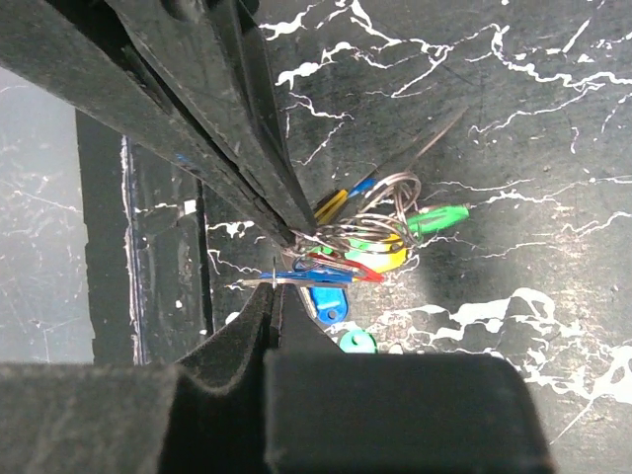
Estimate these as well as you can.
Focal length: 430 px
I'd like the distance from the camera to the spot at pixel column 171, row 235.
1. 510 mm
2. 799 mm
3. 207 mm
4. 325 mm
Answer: 4
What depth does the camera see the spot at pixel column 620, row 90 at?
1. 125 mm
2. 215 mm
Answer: 2
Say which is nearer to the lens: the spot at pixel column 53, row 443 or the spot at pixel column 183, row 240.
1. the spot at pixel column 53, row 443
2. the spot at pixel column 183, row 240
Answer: 1
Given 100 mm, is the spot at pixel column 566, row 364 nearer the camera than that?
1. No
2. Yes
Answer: 1
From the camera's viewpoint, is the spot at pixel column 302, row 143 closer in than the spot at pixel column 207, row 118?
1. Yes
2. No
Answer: 2
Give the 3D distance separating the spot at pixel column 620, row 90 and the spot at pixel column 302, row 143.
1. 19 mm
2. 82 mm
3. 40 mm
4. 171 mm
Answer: 4
